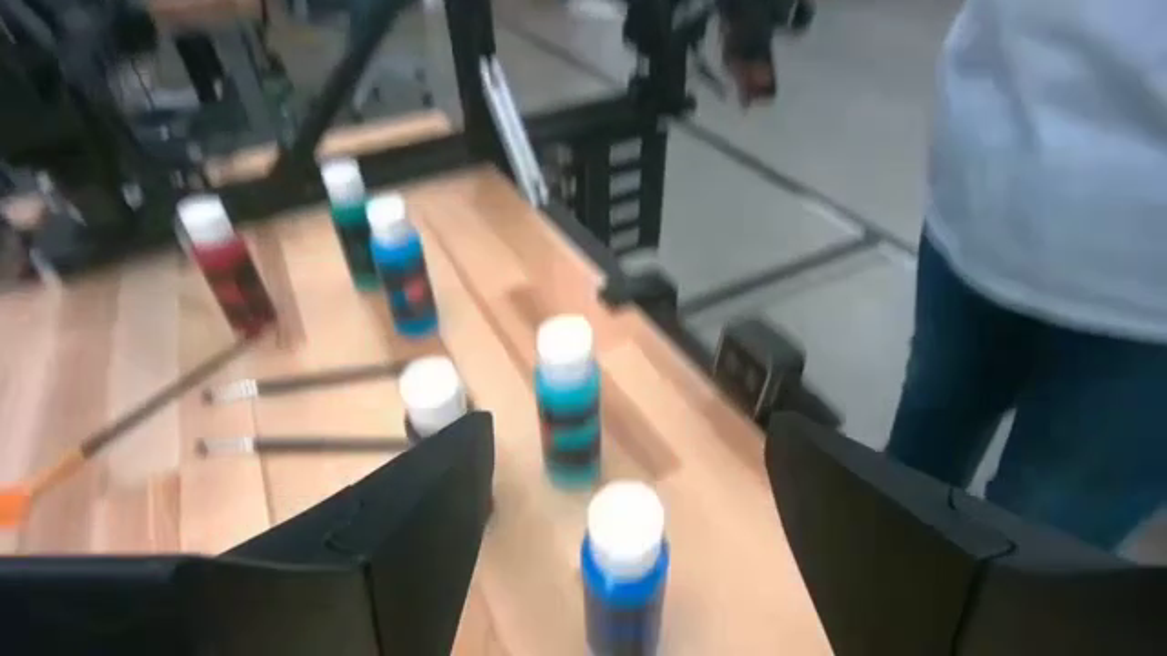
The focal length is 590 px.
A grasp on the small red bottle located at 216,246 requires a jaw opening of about 3.3 cm.
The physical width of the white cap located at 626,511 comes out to 2.6 cm.
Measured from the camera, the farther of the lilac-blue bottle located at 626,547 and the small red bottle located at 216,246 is the small red bottle.
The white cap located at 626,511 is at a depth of 21.2 cm.
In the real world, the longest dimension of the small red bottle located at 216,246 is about 10.4 cm.
